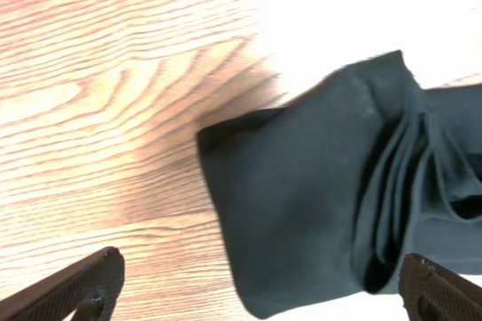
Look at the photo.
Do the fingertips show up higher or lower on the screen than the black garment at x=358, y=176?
Lower
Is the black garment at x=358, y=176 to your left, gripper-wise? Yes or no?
No
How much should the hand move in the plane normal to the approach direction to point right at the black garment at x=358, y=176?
0.066 m right; 0.026 m down
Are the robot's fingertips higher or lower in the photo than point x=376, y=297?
Higher
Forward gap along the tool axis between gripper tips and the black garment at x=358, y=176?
0.105 m
